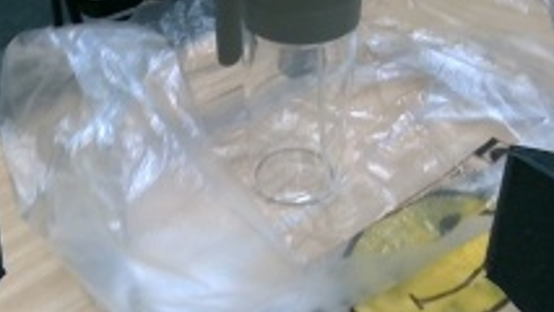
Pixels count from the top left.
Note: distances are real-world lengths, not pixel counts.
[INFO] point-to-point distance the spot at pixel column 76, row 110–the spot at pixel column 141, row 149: 1.2 inches
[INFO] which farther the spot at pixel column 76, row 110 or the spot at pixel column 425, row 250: The spot at pixel column 425, row 250
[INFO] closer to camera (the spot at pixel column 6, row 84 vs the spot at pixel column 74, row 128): The spot at pixel column 74, row 128
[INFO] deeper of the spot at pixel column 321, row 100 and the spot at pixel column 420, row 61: The spot at pixel column 420, row 61
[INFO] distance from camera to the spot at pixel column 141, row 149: 7.5 inches
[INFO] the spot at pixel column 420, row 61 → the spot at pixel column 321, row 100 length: 6.3 inches
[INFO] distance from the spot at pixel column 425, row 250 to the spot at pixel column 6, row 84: 8.8 inches
